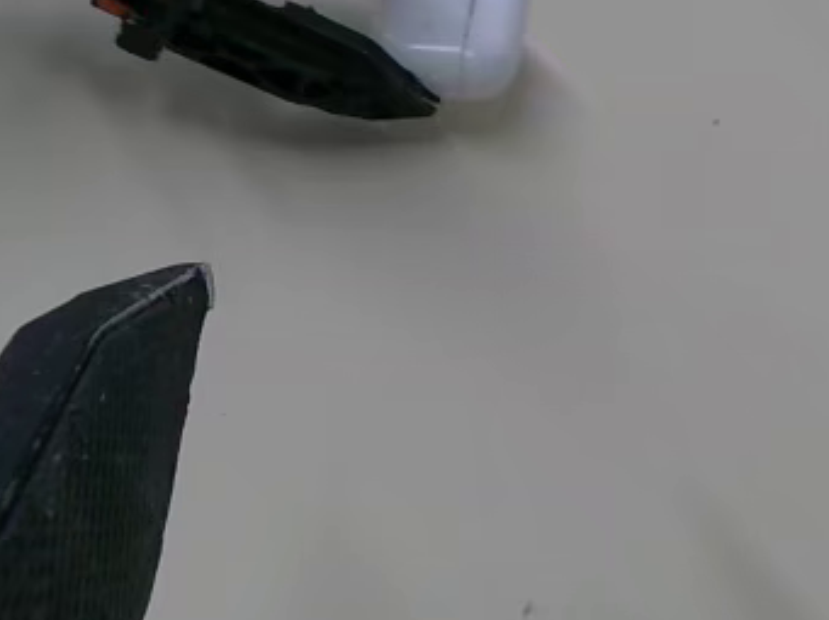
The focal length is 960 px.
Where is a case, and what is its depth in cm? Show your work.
Position in the image: (460, 23)
Endpoints: (373, 25), (523, 32)
Size in the image = √((523 - 373)² + (32 - 25)²) = 150 px
Actual size ≈ 4.4 cm
Depth = focal length · actual size / size in the image = 960 · 4.4 / 150 = 28.2 cm
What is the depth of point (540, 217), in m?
0.26
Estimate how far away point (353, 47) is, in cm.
26.0
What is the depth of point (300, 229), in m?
0.25
